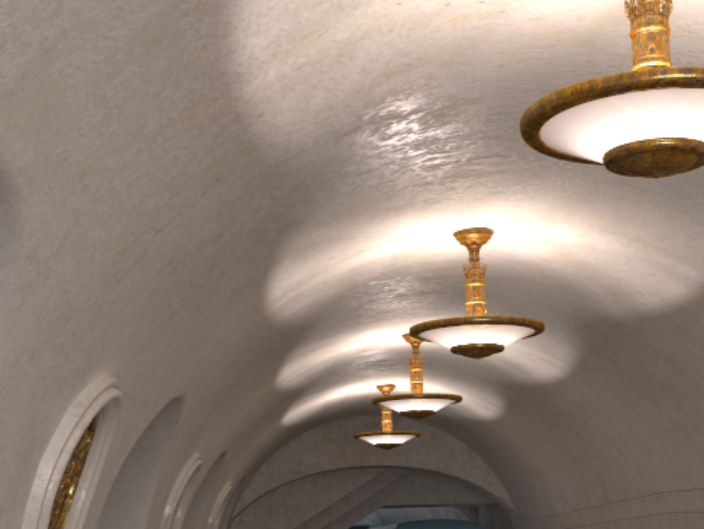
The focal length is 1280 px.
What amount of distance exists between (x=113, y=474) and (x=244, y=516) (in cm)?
1610

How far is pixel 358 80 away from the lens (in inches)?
228

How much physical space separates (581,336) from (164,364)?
18.0 ft

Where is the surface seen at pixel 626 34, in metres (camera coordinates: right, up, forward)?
(1.26, 1.05, 5.91)

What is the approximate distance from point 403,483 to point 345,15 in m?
21.6

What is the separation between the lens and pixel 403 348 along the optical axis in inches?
607

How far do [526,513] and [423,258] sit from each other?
515 inches

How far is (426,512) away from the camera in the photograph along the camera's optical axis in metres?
38.4

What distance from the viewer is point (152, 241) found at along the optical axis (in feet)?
19.2

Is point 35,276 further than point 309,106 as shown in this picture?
No

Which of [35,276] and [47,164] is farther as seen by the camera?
[35,276]

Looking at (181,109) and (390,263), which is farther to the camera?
(390,263)

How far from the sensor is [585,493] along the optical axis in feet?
57.4

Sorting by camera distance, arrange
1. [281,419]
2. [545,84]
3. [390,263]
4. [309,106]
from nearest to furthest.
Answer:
[309,106] < [545,84] < [390,263] < [281,419]

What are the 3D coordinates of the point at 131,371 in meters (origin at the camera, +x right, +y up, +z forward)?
(-1.24, -0.61, 7.31)

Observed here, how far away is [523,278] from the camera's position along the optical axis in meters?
11.1

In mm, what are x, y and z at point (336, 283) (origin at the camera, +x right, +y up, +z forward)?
(-119, -155, 10350)

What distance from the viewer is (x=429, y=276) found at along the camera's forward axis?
11.2 meters

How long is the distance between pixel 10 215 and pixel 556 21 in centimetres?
268

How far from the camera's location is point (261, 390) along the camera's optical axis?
13.8 meters

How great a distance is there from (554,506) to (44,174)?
55.1 ft

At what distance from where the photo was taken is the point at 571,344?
42.3 feet

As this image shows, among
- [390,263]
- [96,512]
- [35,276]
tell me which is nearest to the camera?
[35,276]
